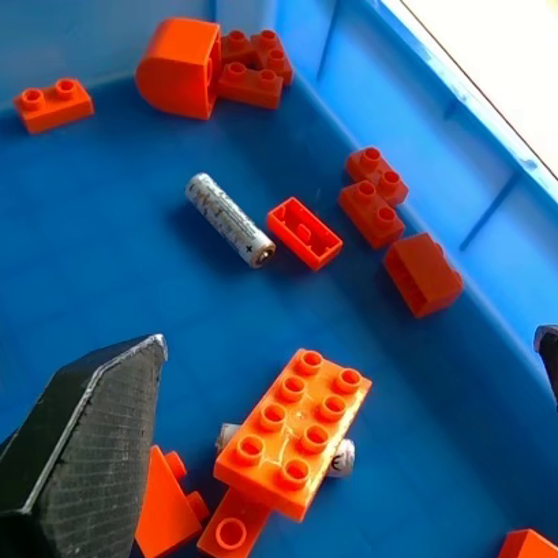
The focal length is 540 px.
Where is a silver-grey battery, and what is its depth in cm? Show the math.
Position in the image: (206, 197)
Edges: (190, 180), (267, 260)
Size in pixels = √((267 - 190)² + (260 - 180)²) = 111 px
Actual size ≈ 4.4 cm
Depth = focal length × actual size / size in pixels = 540 × 4.4 / 111 = 21.4 cm
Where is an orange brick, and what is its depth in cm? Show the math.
Position in the image: (276, 460)
Edges: (254, 409), (334, 450)
Size in pixels = √((334 - 254)² + (450 - 409)²) = 90 px
Actual size ≈ 2.7 cm
Depth = focal length × actual size / size in pixels = 540 × 2.7 / 90 = 16.2 cm
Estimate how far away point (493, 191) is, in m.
0.199
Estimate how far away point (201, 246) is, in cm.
21.5
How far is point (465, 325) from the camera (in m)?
0.213
